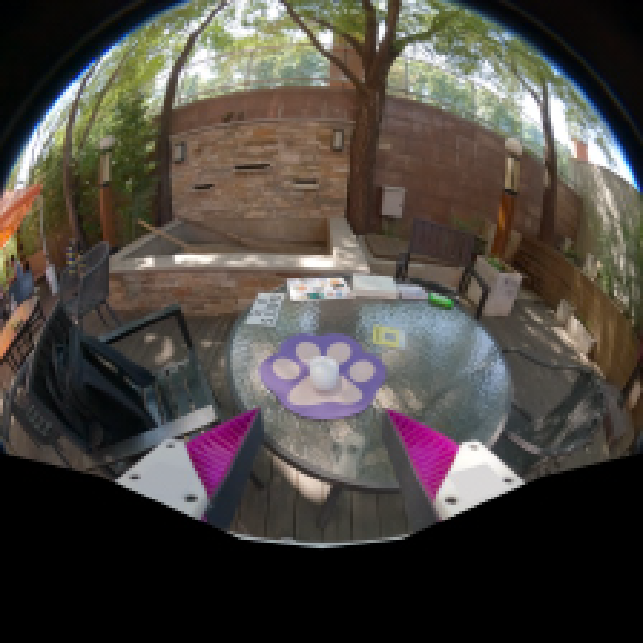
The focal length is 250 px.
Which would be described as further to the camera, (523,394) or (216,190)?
(216,190)

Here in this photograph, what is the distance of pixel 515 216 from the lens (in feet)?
10.207

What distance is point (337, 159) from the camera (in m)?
2.783

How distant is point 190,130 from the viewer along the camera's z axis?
2352 millimetres

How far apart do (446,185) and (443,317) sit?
344.4cm

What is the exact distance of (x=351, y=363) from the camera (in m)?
0.571

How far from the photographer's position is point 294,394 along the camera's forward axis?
486 millimetres

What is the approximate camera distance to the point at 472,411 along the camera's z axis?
0.456 metres

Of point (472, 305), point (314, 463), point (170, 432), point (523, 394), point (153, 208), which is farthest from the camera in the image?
point (153, 208)

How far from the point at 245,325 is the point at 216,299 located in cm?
135.1

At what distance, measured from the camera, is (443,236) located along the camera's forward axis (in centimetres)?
157.6

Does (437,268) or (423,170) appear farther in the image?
(423,170)

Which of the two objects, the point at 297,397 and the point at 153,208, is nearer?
the point at 297,397

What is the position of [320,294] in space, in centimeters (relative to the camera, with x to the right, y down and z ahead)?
(-0.6, -8.7, 82.8)

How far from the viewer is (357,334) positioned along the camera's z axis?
2.187 ft

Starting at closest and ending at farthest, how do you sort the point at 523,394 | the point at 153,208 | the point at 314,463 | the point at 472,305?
the point at 314,463, the point at 523,394, the point at 472,305, the point at 153,208

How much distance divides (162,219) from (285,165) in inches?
79.86

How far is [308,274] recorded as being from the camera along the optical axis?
1.700 meters

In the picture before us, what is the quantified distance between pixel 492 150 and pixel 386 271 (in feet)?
10.144

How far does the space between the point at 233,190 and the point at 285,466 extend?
3.348 meters

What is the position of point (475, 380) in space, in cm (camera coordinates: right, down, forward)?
(38.6, 15.0, 53.5)

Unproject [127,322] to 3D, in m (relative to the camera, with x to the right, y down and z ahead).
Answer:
(-1.778, 0.021, 1.784)

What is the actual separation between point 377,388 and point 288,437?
214 mm
